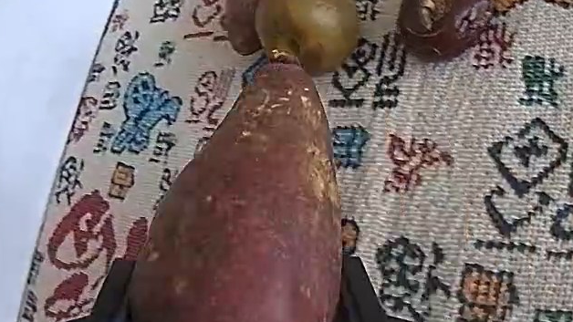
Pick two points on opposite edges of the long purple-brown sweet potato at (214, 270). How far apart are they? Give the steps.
Actual span ≈ 3.8 cm
Edges: (131, 274), (341, 264)
Apparent span = √((341 - 131)² + (274 - 264)²) = 210 px
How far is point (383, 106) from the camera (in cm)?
24.3
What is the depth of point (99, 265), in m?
0.327
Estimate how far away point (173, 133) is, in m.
0.332
